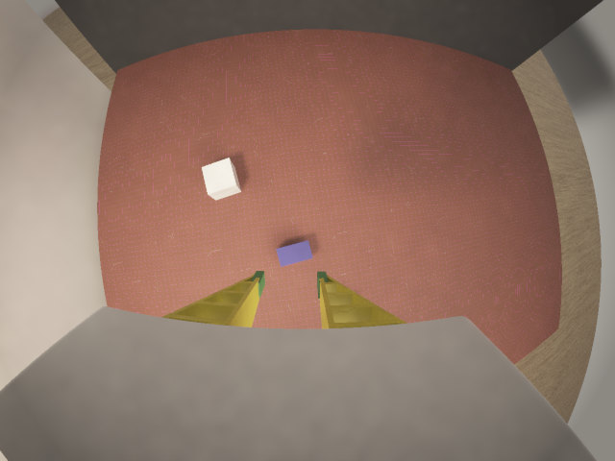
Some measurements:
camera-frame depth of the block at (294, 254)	15 inches.
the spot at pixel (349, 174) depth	17 inches.
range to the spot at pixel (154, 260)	16 inches.
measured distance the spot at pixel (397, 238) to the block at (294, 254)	8 inches.
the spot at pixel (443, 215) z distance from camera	18 inches.
